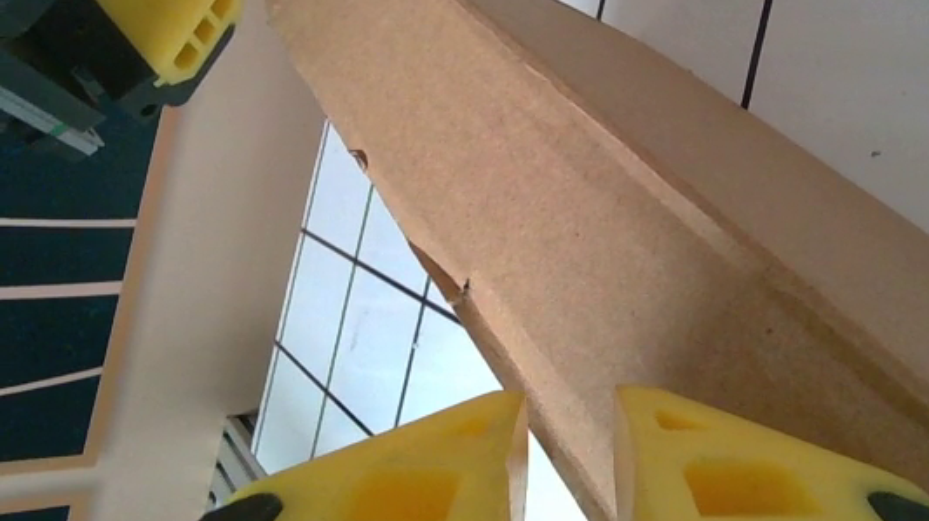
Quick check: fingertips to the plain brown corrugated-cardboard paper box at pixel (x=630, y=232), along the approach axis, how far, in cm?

2.5 centimeters.

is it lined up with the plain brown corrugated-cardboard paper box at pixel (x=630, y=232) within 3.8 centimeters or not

Yes.

